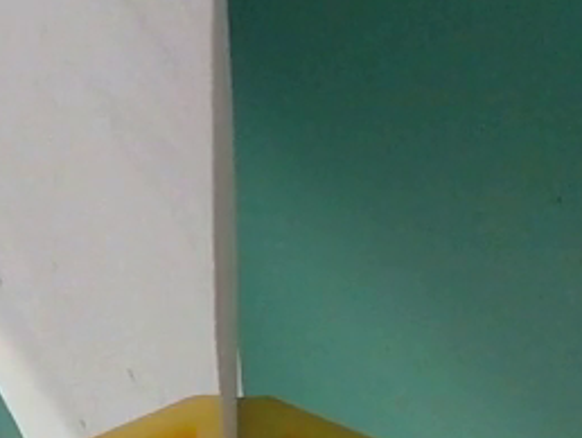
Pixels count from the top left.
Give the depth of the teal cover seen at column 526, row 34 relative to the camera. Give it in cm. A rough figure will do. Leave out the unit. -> 10
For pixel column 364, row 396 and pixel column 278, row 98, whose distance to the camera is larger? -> pixel column 364, row 396
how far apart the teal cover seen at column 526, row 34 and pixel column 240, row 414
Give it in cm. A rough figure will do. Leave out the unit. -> 5
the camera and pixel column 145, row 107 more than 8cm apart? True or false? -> true
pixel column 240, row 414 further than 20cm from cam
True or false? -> false
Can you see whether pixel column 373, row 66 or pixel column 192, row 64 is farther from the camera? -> pixel column 192, row 64
